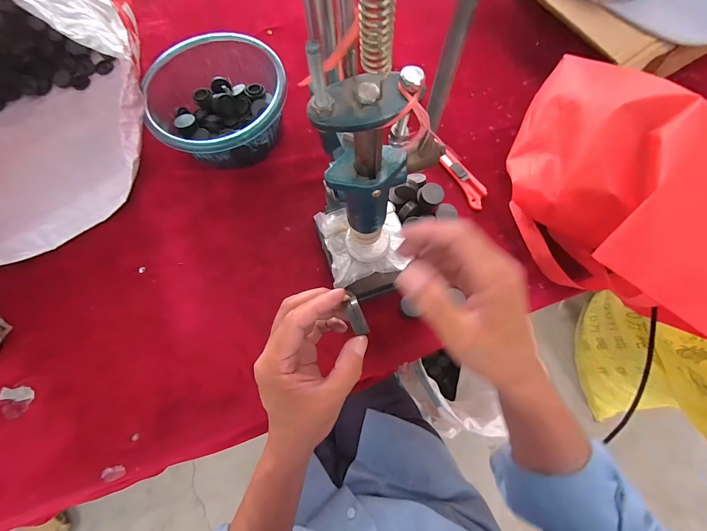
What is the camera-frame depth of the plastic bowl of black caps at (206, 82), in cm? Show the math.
Opposite edges: (142, 92), (286, 92)
Actual span across the line of sight ~ 23.3 cm
Span in the image = 286 - 142 = 144 px
Focal length ~ 300 px
Distance = focal length * actual span / span in the image = 300 * 23.3 / 144 = 48.5 cm
